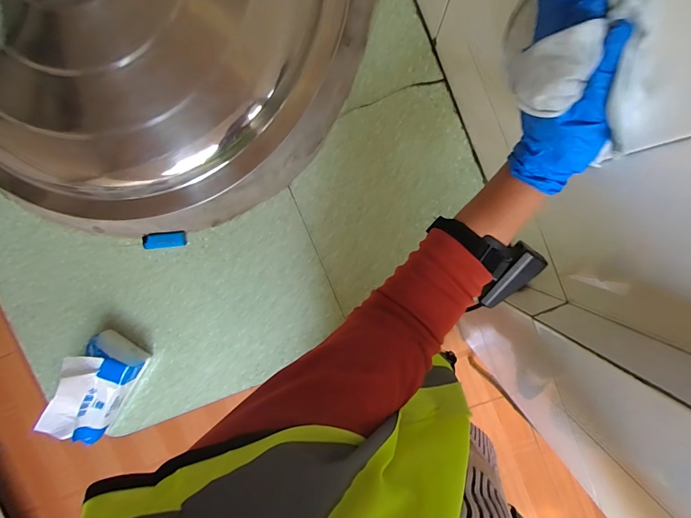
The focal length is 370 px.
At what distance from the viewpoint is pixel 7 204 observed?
680 mm

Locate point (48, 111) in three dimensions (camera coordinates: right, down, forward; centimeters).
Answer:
(-85.7, -42.5, 105.7)

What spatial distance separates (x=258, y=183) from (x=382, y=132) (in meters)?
0.22

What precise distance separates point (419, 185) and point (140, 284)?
52.6 cm

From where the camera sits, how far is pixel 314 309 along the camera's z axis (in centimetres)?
63.3

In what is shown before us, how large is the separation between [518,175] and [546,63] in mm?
92

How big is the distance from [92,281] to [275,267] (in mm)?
351

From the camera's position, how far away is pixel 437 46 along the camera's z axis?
22.37 inches

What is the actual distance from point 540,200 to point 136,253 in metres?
0.64

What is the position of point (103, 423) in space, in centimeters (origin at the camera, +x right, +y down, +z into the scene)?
(-43.4, 29.5, 65.8)

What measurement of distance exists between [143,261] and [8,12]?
401 mm

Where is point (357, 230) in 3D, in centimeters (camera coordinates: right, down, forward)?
(2.1, -4.9, 62.5)

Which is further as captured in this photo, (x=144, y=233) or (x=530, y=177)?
(x=144, y=233)

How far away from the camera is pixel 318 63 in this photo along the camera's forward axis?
55.7cm

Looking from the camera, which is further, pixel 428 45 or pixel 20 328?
pixel 20 328

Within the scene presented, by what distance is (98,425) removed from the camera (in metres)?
0.65

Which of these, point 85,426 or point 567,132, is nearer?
point 567,132

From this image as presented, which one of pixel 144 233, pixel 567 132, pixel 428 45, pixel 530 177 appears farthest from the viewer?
pixel 144 233

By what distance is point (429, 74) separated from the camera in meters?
0.59

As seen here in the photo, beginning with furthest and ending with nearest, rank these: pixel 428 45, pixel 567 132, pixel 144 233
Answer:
1. pixel 144 233
2. pixel 428 45
3. pixel 567 132

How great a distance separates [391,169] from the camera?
60.4 centimetres

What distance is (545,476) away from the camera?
1.26m

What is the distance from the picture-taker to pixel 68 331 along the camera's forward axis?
69.6 centimetres
